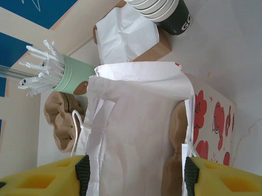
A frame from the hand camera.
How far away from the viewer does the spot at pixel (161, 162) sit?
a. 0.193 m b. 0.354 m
b. 0.354 m
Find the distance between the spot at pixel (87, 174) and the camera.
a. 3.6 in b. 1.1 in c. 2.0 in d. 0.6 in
a. 3.6 in
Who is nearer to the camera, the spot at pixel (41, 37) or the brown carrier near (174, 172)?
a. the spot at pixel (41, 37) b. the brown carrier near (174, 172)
b. the brown carrier near (174, 172)
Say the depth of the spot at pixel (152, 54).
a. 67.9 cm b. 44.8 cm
b. 44.8 cm
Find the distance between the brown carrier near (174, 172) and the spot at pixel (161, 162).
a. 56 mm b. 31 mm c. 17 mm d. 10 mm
b. 31 mm
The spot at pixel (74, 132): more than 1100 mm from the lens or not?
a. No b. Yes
a. No
